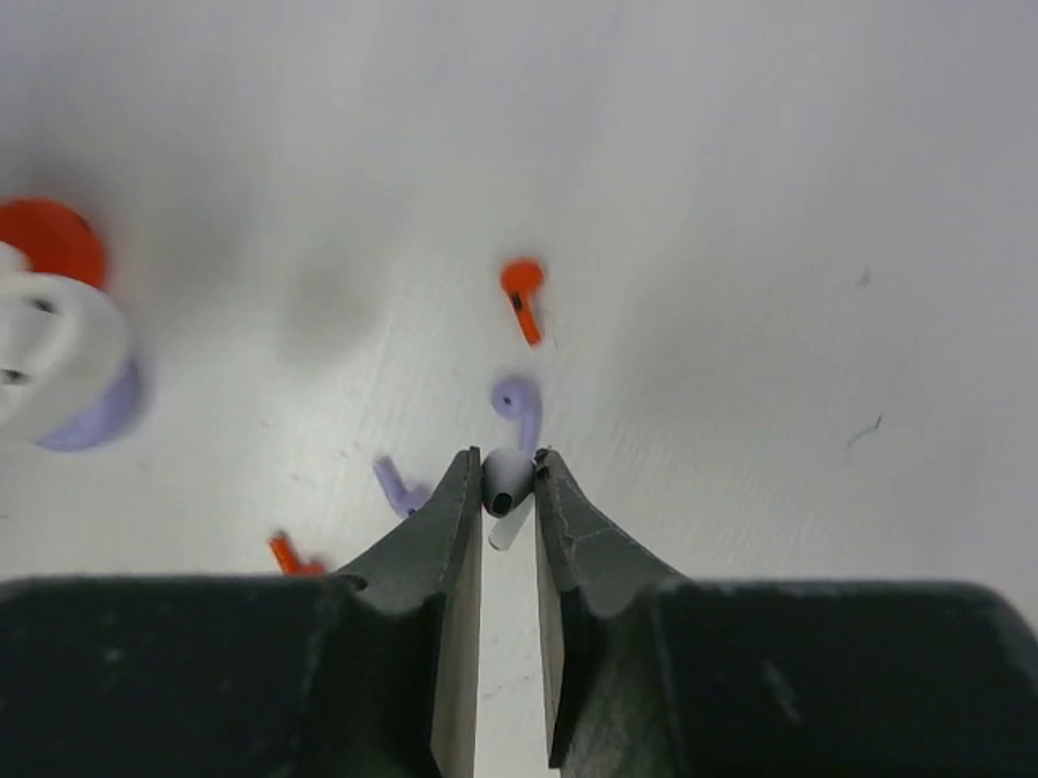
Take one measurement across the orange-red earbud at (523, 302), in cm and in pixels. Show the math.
Real span ≈ 2.8 cm
Opposite edges: (523, 258), (523, 333)
Span in pixels = 333 - 258 = 75 px
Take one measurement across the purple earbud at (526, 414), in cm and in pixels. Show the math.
Real span ≈ 2.5 cm
Opposite edges: (504, 380), (539, 433)
Span in pixels = √((539 - 504)² + (433 - 380)²) = 64 px
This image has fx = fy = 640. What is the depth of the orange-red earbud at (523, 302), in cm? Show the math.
Depth = focal length × real span / span in pixels = 640 × 2.8 / 75 = 23.9 cm
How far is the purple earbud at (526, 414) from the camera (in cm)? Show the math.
Depth = focal length × real span / span in pixels = 640 × 2.5 / 64 = 25.0 cm
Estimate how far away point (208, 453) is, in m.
0.260
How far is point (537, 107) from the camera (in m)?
0.239
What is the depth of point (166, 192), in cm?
24.9
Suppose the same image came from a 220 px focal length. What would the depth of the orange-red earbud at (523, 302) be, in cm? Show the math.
Depth = focal length × real span / span in pixels = 220 × 2.8 / 75 = 8.2 cm
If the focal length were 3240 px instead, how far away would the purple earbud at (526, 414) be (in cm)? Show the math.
Depth = focal length × real span / span in pixels = 3240 × 2.5 / 64 = 126.6 cm
